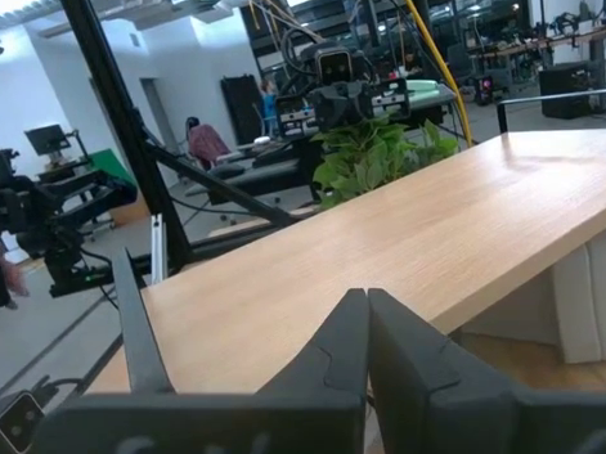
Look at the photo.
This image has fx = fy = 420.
Q: How far is the point at (59,108) from me, looking through this camera, in millimeters?
A: 5320 mm
Q: is the camera less than 2000 mm away from the point at (490,35)
Write 1 for yes and 0 for no.
A: 0
Q: Which is farther away in this picture, the point at (84,145) or the point at (58,292)?
A: the point at (84,145)
Q: Depth check: is the point at (526,340) in front of the point at (247,266) from the camera's point of view? Write 1 for yes and 0 for no.
A: 0
Q: If I'm looking through this camera, how far away is the point at (564,194), in millimeters?
A: 251 mm
